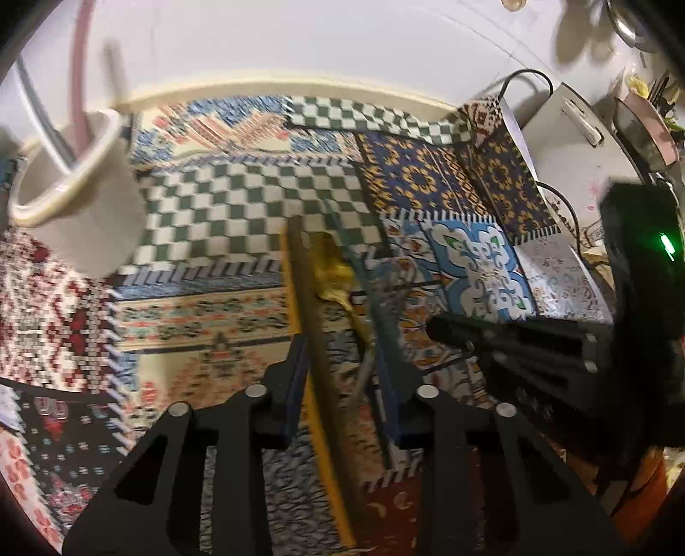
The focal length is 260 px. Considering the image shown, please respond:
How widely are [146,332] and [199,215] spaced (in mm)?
97

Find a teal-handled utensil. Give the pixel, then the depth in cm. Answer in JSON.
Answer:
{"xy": [364, 281], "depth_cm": 19.3}

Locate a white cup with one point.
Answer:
(77, 193)

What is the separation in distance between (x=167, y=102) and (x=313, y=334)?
11.02 inches

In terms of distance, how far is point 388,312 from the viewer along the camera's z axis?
18.8cm

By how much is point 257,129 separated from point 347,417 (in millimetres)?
267

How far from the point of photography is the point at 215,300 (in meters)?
0.157

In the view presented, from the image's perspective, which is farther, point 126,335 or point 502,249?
point 502,249

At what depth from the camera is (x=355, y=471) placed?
13.5 cm

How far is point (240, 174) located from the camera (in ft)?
0.661

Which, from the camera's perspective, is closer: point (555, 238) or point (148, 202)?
point (148, 202)

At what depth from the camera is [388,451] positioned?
145 millimetres

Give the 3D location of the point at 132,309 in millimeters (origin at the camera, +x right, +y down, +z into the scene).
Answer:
(-142, 22, 136)

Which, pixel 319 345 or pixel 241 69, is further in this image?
pixel 241 69

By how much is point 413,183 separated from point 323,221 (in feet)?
0.394

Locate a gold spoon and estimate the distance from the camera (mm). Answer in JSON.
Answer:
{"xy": [335, 273], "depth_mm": 187}

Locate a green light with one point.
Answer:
[668, 244]

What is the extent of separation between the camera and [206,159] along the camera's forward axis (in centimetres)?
19.9

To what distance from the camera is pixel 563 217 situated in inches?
10.77

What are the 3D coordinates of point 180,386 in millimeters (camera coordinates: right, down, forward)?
(-99, 68, 128)

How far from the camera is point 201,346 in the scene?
142mm
